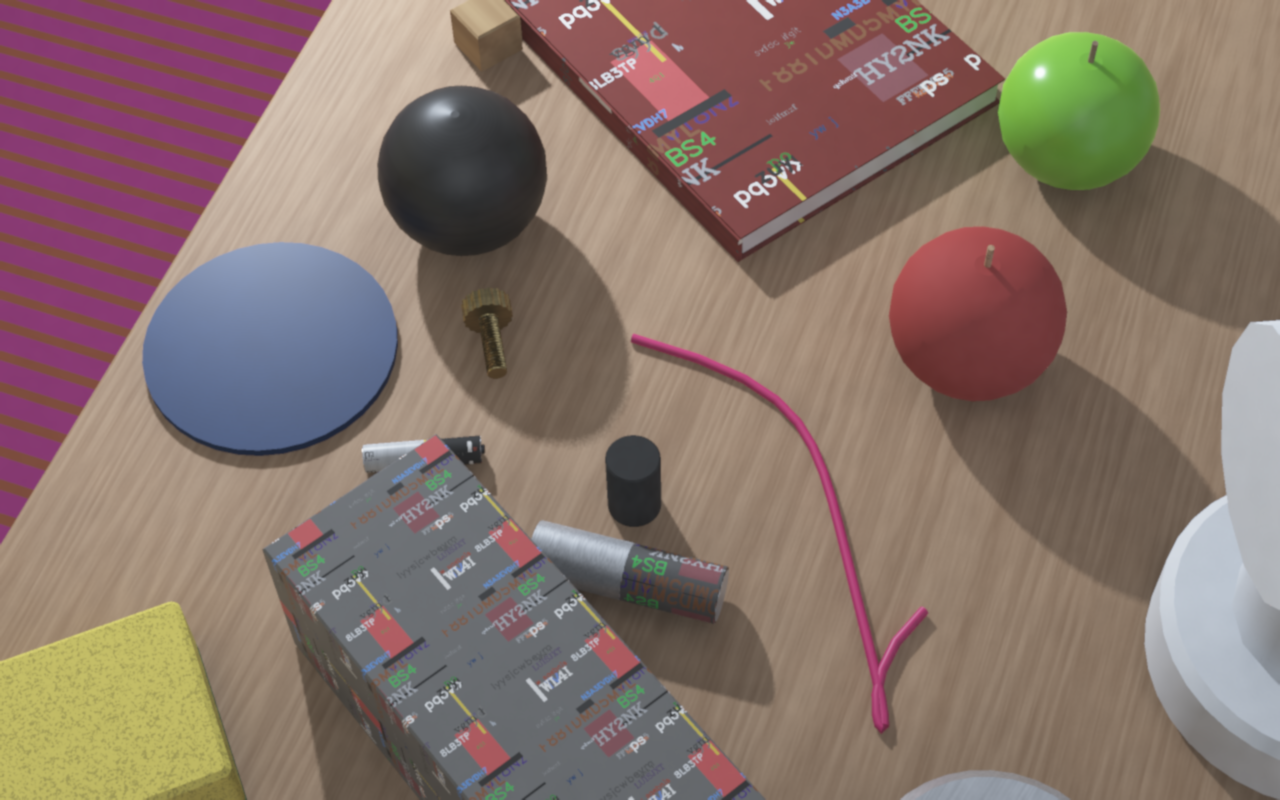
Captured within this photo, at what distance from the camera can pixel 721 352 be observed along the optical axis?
2.614 feet

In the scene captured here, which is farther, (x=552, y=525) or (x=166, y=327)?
(x=166, y=327)

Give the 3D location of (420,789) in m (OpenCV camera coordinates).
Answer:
(-0.073, 0.130, 0.682)

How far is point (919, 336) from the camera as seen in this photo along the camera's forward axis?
0.748m

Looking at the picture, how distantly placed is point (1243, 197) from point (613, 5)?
0.902 ft

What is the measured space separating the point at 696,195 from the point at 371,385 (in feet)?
0.497

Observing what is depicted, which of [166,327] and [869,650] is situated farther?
[166,327]

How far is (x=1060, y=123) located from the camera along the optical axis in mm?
796

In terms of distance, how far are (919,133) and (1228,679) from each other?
10.76 inches

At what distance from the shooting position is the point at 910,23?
87.0cm

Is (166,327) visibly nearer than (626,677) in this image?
No

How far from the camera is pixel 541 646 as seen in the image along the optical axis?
65.0cm

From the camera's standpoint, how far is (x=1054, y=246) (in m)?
0.823

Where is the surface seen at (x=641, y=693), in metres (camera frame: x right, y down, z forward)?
(0.000, 0.092, 0.641)

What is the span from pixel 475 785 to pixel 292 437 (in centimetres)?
19.8

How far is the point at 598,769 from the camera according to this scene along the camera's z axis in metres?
0.627

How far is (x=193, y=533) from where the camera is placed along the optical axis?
0.756 meters

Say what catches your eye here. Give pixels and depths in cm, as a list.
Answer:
- block [486,31]: 86.3 cm
- coaster [270,348]: 79.6 cm
